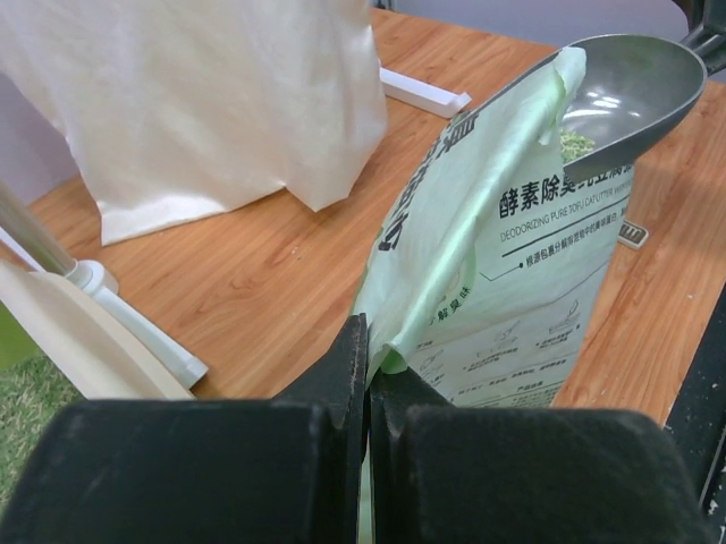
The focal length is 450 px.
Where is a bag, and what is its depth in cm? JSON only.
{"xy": [193, 108], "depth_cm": 42.3}
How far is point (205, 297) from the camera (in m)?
0.436
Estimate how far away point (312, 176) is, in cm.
41.0
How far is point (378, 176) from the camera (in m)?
0.523
